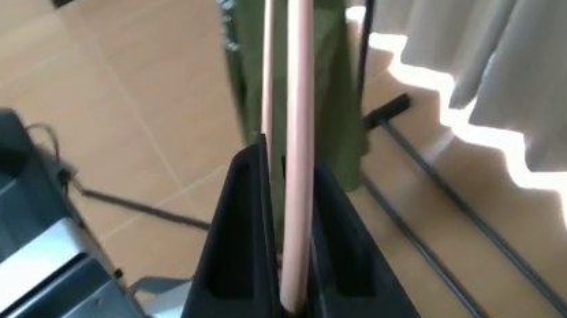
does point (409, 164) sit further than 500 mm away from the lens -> yes
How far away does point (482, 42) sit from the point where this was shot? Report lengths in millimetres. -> I'd say 1052 mm.
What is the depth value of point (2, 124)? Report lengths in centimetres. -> Estimated at 51.1 cm.
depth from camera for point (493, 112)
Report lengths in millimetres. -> Around 1163 mm.
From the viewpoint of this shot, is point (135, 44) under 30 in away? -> no
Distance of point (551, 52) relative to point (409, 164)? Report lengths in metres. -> Just about 0.400 m.
